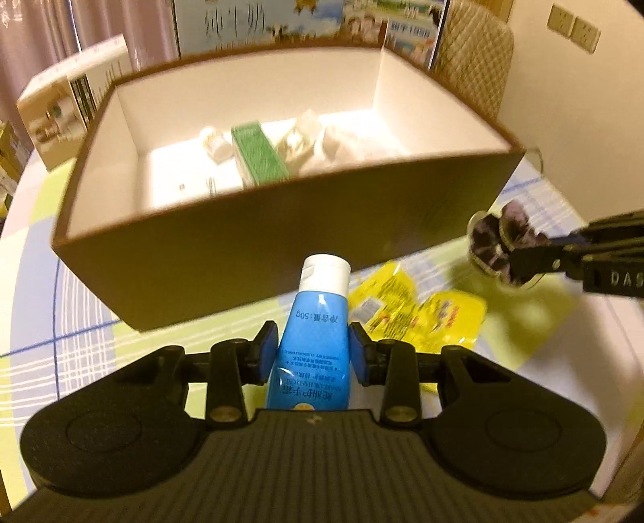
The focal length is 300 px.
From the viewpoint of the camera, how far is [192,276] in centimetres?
17.8

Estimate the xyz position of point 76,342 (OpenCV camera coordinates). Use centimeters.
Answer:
(-21.2, 7.7, 19.7)

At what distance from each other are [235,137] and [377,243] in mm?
166

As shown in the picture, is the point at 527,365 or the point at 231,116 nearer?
the point at 527,365

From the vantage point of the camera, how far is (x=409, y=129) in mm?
344

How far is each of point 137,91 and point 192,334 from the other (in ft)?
0.898

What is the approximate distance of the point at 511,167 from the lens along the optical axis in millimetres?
210

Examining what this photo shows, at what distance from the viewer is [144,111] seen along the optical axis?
0.286 metres

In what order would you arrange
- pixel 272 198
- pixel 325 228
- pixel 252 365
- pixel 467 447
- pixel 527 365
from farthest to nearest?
pixel 527 365 → pixel 325 228 → pixel 272 198 → pixel 252 365 → pixel 467 447

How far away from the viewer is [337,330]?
0.458ft

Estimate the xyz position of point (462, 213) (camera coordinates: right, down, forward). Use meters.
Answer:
(0.131, -0.037, 0.244)

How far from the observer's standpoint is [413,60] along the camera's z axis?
290mm

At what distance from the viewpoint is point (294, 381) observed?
0.121 meters

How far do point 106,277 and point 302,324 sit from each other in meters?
0.119

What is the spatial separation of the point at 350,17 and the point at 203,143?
38.8 cm

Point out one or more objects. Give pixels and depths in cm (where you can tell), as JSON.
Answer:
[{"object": "scrunchie", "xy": [497, 241], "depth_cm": 18.5}, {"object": "blue hand-cream tube", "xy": [316, 322], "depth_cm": 14.0}, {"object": "green carton", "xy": [258, 155], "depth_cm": 25.0}, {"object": "checked tablecloth", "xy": [60, 322], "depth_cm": 20.4}, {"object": "white carton", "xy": [69, 105]}, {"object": "brown box", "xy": [242, 241], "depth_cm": 16.9}]

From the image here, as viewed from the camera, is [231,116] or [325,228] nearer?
[325,228]

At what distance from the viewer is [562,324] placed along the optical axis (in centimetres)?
23.2
